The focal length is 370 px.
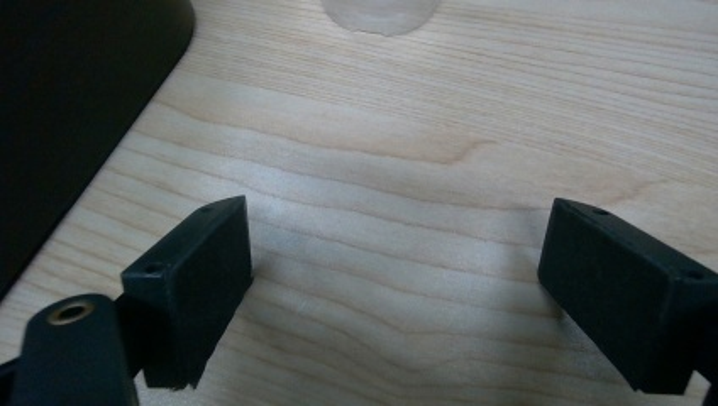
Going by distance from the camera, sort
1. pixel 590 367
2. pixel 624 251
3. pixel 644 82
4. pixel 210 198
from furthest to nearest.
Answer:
pixel 644 82
pixel 210 198
pixel 590 367
pixel 624 251

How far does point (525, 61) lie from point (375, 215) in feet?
0.283

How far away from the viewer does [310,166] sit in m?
0.116

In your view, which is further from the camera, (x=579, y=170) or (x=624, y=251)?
(x=579, y=170)

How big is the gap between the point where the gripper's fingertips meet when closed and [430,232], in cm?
1.4

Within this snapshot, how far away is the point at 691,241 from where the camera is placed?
0.104 m

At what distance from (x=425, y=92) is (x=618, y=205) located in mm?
71

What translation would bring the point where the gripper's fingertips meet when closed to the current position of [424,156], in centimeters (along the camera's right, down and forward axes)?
(1.2, -2.1, 0.5)

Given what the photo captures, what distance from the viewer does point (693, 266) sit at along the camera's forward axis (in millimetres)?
60

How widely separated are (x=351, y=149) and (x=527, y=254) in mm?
61

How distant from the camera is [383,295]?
0.320ft

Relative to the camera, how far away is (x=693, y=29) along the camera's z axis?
0.144m

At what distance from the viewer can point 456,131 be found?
122 mm

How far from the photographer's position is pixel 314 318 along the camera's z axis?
0.095m

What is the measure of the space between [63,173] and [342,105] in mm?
86

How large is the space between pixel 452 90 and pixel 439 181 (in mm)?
39

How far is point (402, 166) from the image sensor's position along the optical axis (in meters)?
0.116

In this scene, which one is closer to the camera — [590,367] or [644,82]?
[590,367]

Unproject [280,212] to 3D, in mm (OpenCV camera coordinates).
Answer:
(-23, 3, 109)

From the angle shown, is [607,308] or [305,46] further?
[305,46]

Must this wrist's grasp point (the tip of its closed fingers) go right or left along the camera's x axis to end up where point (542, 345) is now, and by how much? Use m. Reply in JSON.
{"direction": "right", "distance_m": 0.037}

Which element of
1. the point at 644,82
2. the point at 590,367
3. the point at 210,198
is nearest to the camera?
the point at 590,367

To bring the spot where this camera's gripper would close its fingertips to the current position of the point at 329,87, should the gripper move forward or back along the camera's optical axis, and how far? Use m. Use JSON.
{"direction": "forward", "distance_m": 0.020}

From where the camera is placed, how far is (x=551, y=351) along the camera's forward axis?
0.091 m

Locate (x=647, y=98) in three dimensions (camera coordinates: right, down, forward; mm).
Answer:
(102, -37, 128)

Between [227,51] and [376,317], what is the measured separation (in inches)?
4.48

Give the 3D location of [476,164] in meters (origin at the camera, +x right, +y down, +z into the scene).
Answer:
(0.037, -0.012, 0.116)
